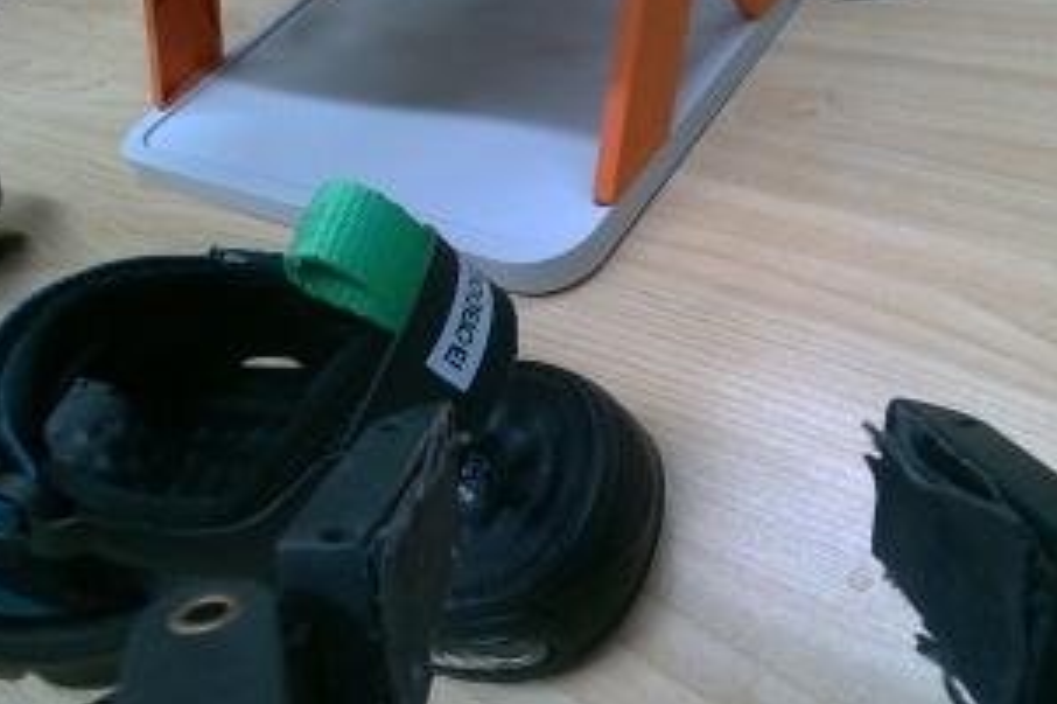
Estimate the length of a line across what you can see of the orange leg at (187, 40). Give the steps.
Actual size ~ 3.2 cm
Endpoints: (147, 44), (221, 38)
Apparent size = sqrt((221 - 147)**2 + (44 - 38)**2) = 74 px
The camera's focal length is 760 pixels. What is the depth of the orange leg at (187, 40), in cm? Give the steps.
Depth = focal length * actual size / apparent size = 760 * 3.2 / 74 = 32.9 cm
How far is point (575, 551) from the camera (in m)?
0.15
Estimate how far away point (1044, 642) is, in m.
0.07
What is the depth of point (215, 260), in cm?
15.4
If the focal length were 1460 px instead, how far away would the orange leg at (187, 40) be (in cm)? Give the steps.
Depth = focal length * actual size / apparent size = 1460 * 3.2 / 74 = 63.1 cm
